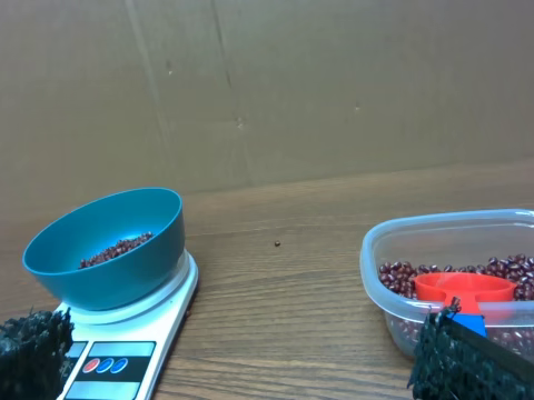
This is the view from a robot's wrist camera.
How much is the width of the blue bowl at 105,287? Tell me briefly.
Roughly 0.137 m.
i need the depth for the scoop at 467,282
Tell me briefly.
Estimated at 0.268 m.
